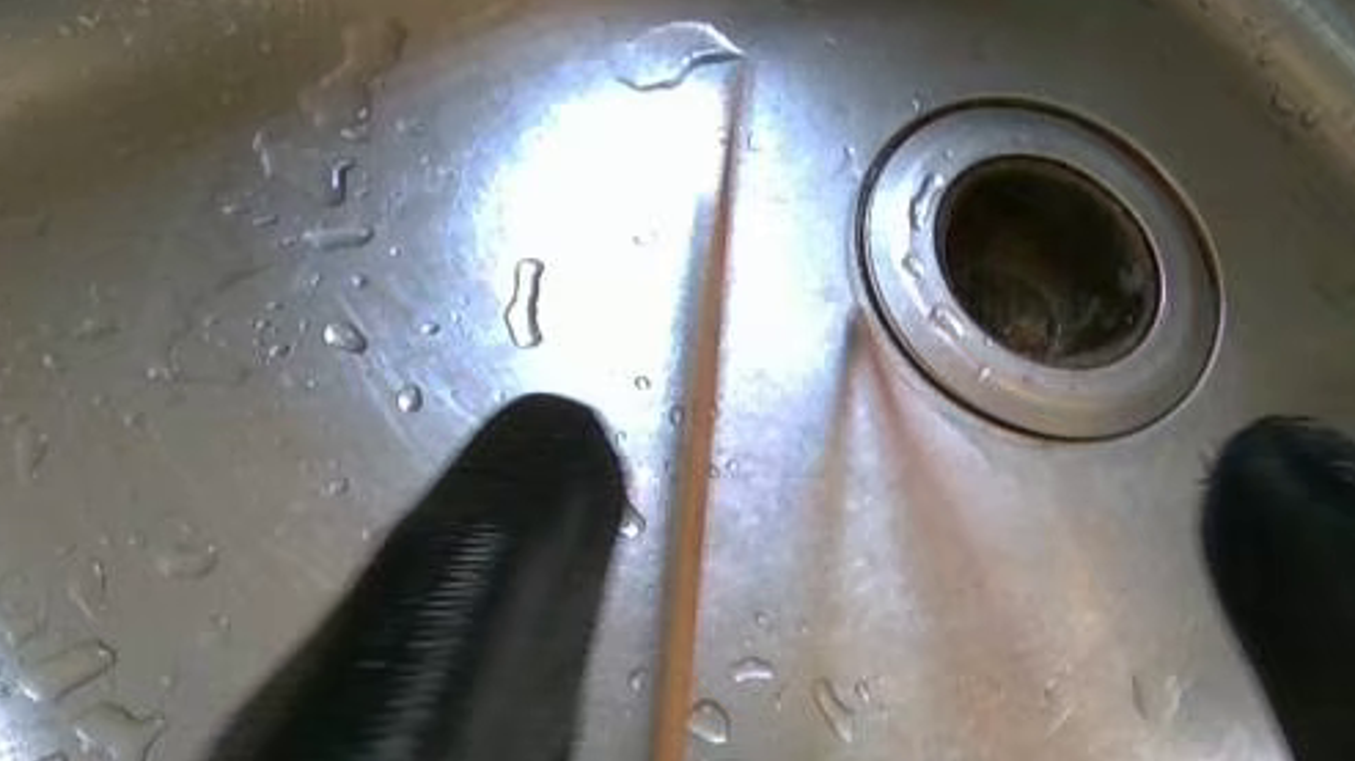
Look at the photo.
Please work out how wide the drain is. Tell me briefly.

roughly 10.0 cm

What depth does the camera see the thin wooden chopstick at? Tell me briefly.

That's 24.2 cm.

